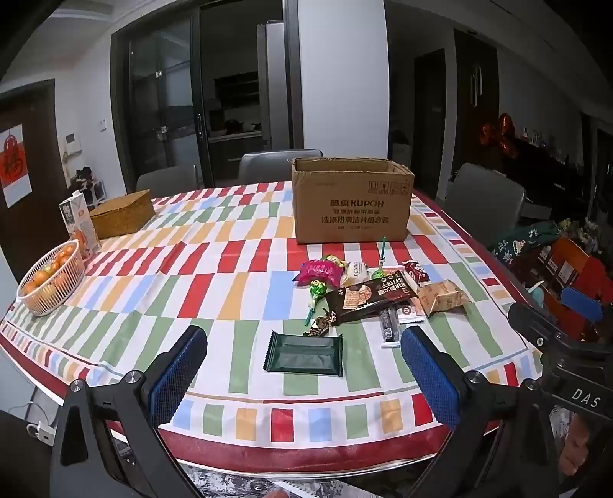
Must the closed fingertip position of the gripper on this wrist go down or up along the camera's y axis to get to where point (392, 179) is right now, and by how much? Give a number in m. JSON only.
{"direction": "up", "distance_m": 0.184}

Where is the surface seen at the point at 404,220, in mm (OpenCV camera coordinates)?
(204, -83, 445)

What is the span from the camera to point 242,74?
2688 millimetres

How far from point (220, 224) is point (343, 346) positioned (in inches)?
17.75

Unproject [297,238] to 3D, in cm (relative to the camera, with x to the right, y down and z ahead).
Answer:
(-1.2, -4.5, 47.3)

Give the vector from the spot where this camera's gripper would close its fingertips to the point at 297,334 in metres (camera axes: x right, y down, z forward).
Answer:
(-0.008, 0.062, 0.170)

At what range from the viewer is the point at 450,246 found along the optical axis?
0.46m

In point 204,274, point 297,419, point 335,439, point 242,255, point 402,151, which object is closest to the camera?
point 335,439

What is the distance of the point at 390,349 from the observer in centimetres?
26.9

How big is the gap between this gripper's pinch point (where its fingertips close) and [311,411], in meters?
0.14

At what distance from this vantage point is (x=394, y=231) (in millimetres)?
462

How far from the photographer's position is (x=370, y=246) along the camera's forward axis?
1.534 feet

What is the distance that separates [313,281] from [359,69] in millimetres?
1547

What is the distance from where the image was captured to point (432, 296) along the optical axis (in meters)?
0.30

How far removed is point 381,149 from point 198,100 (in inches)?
54.72

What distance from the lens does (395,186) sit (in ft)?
1.32

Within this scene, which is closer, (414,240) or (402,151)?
(414,240)

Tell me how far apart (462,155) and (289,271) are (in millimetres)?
2765

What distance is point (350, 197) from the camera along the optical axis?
1.372ft

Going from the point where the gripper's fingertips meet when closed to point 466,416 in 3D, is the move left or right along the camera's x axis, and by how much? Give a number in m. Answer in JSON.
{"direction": "right", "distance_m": 0.049}

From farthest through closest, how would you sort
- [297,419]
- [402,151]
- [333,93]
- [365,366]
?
[402,151], [333,93], [365,366], [297,419]

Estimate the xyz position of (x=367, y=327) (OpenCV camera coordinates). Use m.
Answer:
(0.086, 0.090, 0.302)

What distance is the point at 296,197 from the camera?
42.2cm

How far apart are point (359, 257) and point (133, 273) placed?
0.48m

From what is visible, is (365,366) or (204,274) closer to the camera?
(365,366)

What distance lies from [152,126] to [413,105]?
138.56 inches
